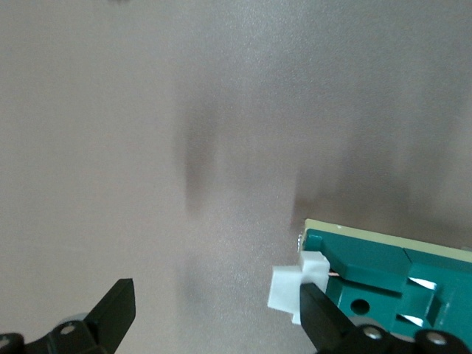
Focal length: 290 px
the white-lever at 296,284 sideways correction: right: 4.0 cm
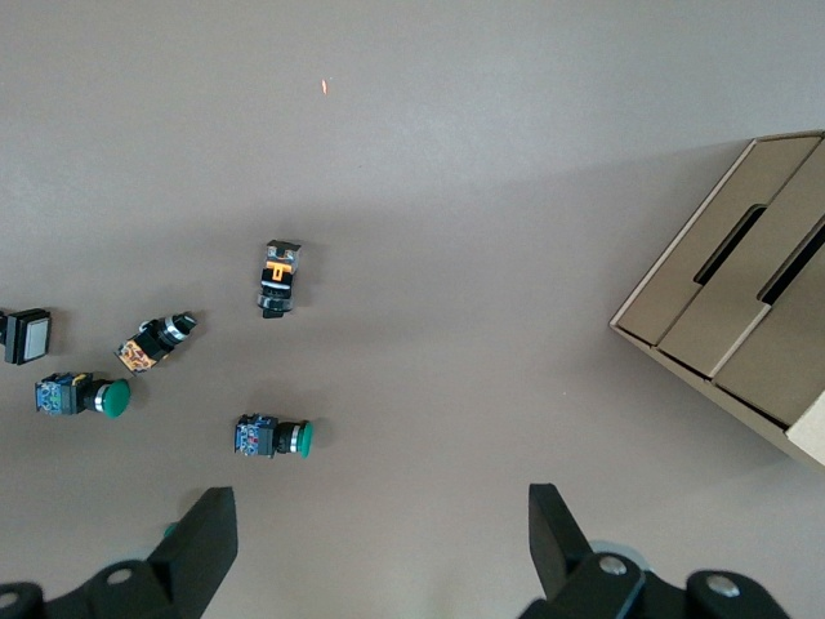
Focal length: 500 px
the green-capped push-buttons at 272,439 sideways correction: left: 13.9 cm
